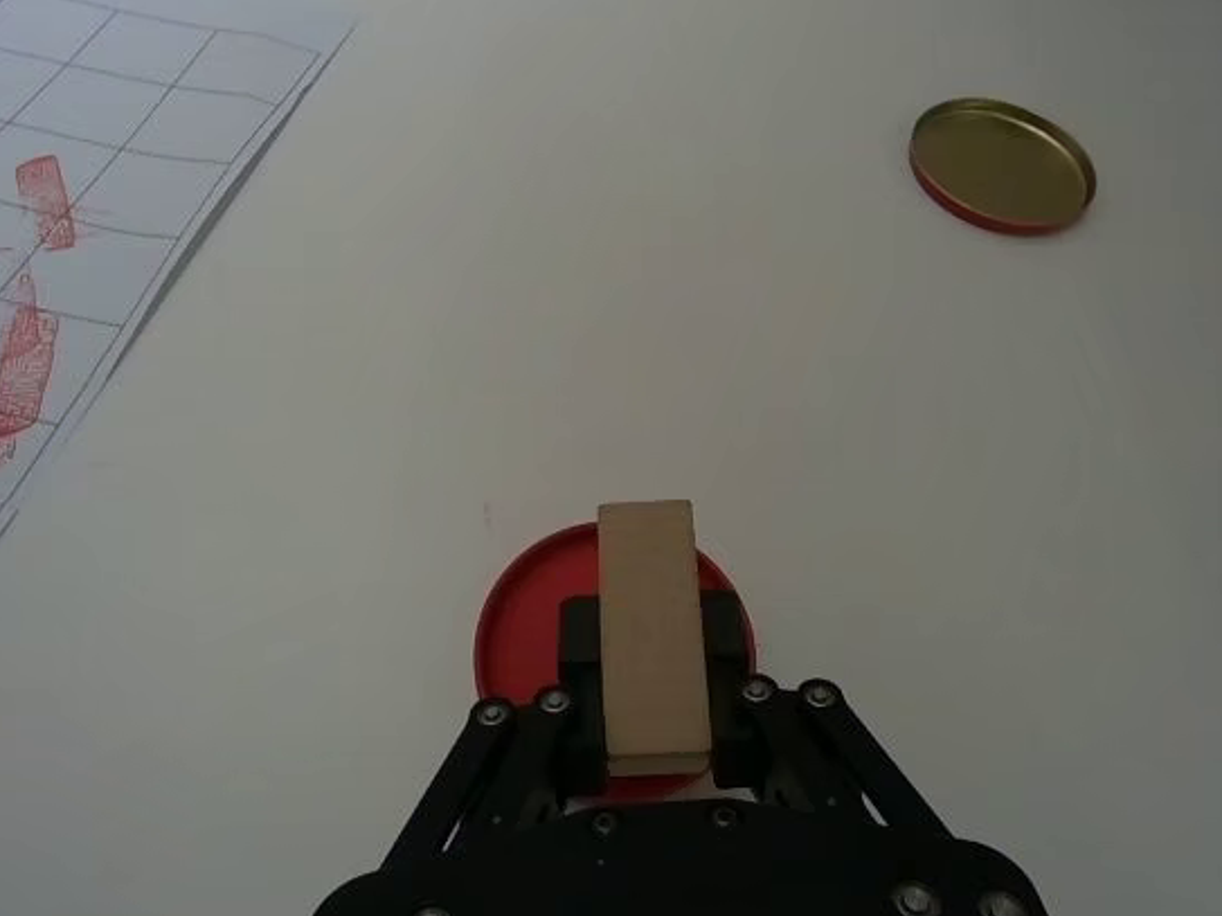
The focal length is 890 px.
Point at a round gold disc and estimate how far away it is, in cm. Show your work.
Position in the image: (1000, 163)
Endpoints: (914, 124), (1085, 210)
Size in pixels = sqrt((1085 - 914)^2 + (210 - 124)^2) = 191 px
True size ≈ 6.7 cm
Depth = focal length * true size / size in pixels = 890 * 6.7 / 191 = 31.2 cm
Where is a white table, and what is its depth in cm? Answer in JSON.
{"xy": [651, 302], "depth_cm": 27.4}
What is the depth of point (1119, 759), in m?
0.21
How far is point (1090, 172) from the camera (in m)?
0.32
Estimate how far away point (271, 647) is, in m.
0.21
